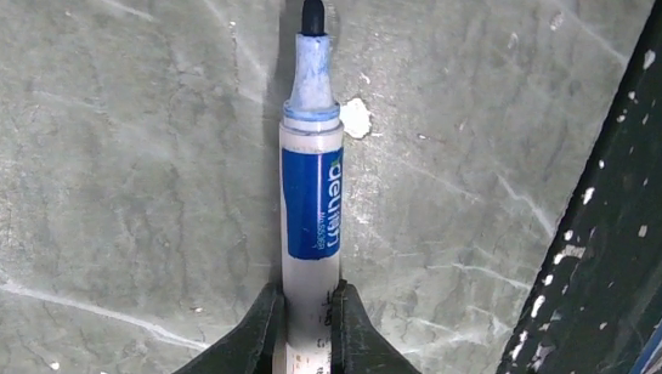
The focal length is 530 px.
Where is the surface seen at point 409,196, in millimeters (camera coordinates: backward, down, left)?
(-144, 3, -22)

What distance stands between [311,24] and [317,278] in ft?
0.20

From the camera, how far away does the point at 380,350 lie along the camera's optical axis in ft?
0.30

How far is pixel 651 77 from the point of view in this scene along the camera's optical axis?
0.465 feet

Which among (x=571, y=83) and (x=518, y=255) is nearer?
(x=571, y=83)

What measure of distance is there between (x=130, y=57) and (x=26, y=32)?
0.064 ft

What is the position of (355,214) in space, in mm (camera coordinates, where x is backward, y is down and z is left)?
(-142, 8, -7)

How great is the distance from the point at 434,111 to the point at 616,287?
0.336 ft

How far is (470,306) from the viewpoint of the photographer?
17.0 cm

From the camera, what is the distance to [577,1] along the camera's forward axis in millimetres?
127

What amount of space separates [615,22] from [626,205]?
2.34 inches

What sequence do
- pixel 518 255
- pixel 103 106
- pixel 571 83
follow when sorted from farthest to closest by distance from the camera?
1. pixel 518 255
2. pixel 571 83
3. pixel 103 106

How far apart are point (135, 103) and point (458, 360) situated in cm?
13.5

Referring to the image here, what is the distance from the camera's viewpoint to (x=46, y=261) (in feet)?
0.42

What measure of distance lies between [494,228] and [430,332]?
0.04m

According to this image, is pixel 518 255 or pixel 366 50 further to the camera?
pixel 518 255

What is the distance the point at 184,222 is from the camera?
0.434 ft

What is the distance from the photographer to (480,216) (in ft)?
0.50

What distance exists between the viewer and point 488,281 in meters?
0.17

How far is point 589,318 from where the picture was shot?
18.4cm

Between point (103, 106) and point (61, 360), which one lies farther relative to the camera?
point (61, 360)

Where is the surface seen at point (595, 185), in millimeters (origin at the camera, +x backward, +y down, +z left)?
(-155, 0, -79)

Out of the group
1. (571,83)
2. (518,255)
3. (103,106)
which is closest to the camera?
(103,106)
